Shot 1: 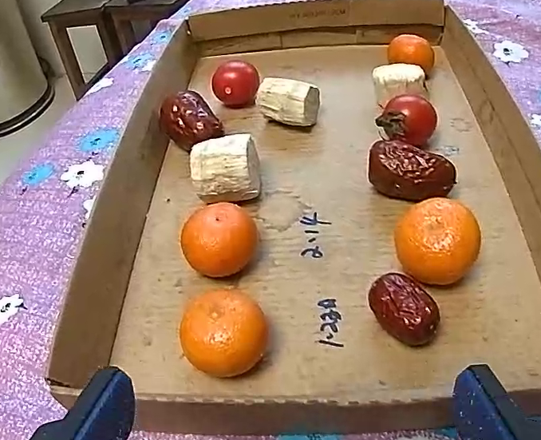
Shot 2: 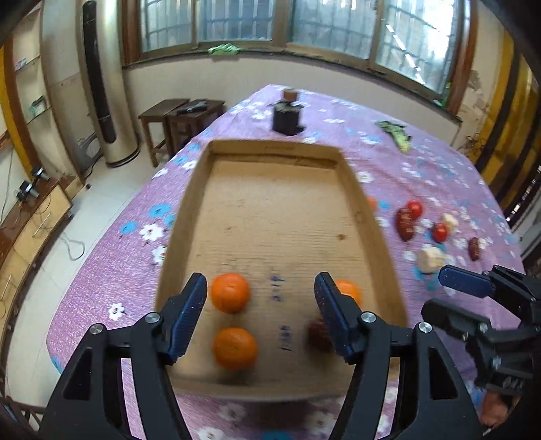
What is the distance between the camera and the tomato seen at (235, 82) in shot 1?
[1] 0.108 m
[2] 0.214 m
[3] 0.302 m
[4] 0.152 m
3
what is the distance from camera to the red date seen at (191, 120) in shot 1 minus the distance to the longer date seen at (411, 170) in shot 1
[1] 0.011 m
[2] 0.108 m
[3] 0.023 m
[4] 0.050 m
4
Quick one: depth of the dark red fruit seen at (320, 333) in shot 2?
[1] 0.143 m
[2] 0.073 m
1
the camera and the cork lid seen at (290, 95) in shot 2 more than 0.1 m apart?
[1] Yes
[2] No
1
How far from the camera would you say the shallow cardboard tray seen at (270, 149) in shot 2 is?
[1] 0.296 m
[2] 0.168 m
1
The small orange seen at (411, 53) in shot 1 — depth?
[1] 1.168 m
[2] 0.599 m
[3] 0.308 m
3
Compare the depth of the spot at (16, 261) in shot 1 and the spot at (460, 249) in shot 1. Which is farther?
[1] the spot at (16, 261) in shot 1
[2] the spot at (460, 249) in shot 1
1
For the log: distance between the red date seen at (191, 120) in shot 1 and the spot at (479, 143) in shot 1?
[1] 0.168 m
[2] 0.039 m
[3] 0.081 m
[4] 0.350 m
1
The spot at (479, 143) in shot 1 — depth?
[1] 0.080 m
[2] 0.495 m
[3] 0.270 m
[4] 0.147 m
3
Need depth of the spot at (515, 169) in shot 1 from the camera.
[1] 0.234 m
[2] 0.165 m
1
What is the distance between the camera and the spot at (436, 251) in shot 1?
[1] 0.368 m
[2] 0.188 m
2
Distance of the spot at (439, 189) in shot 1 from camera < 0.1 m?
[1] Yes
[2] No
2
